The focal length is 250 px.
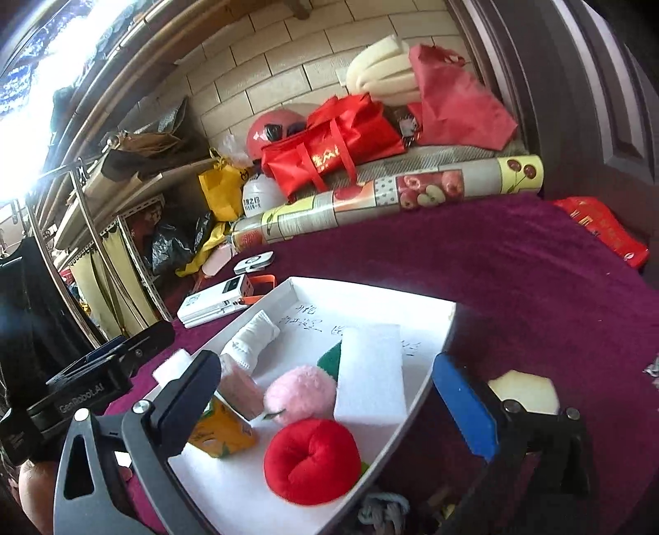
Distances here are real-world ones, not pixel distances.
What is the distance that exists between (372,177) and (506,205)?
0.338 metres

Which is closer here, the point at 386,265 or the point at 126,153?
the point at 386,265

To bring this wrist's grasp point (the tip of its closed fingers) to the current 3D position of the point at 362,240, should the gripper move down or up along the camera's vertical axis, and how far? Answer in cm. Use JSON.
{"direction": "up", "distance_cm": 11.3}

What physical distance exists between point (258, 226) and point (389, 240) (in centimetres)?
38.5

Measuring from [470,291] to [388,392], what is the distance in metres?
0.188

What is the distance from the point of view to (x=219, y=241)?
0.921 m

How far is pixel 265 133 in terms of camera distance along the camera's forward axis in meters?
0.734

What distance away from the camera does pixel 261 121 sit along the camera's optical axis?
0.743m

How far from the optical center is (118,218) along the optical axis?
2.552 feet

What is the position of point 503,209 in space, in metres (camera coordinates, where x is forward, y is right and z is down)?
(0.425, 0.371, -0.145)

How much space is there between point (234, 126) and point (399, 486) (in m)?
1.249

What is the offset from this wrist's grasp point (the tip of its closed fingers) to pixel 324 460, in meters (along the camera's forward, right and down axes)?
(0.001, -0.003, 0.079)

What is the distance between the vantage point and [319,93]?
812 millimetres

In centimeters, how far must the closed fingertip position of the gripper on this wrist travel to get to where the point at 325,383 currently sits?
6.6

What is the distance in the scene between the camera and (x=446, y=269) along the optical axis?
33.5cm

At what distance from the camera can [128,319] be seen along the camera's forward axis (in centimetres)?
108.1

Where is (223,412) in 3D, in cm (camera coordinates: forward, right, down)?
(17.0, -8.3, 10.7)

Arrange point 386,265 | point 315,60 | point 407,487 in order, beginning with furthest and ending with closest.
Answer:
1. point 315,60
2. point 386,265
3. point 407,487

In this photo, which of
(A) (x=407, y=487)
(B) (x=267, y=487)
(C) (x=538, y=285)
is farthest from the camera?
(C) (x=538, y=285)

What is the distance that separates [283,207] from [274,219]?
0.041m

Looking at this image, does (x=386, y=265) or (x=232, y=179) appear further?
(x=232, y=179)

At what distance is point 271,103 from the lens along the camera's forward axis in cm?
86.4

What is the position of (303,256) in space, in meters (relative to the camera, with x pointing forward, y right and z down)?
(0.536, -0.050, -0.046)

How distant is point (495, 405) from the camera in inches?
2.51

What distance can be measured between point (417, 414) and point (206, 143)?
1282mm

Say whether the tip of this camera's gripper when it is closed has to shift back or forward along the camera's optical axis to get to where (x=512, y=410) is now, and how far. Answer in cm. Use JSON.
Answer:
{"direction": "back", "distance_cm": 7.0}

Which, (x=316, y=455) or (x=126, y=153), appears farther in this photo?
(x=126, y=153)
